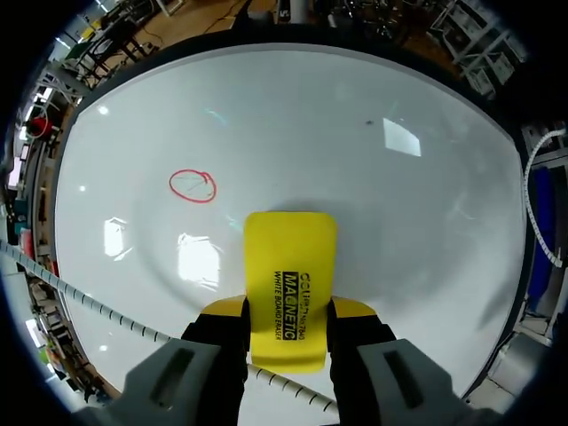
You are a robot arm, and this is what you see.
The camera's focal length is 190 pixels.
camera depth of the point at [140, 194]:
0.127 meters.
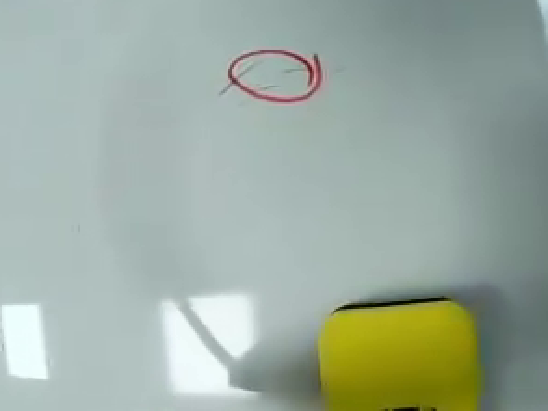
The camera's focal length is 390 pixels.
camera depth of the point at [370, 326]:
0.111 meters.
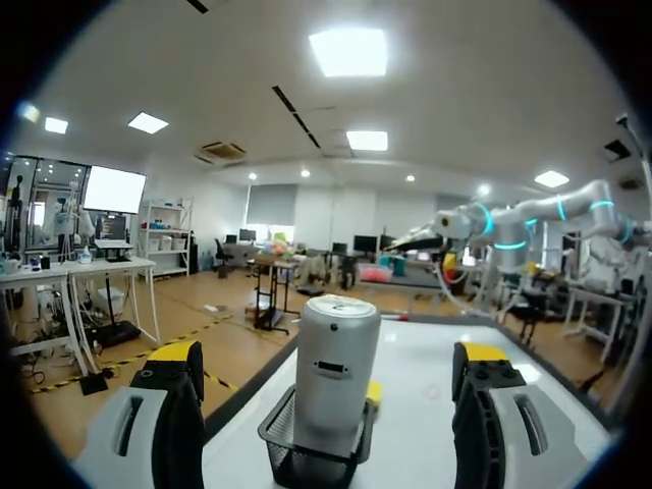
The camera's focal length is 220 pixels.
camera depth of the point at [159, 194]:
3.319 meters.
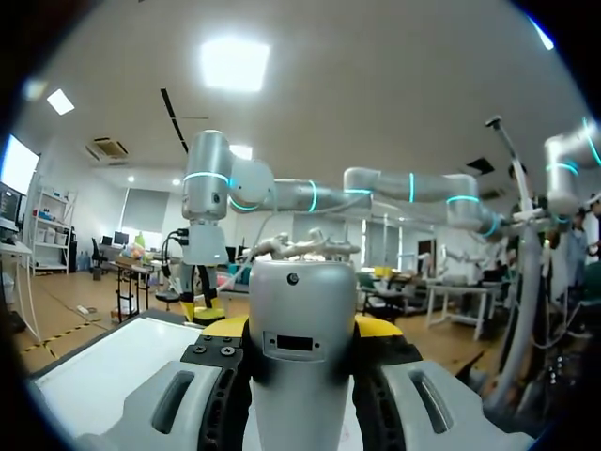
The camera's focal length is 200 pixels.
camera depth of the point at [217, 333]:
0.079 meters.
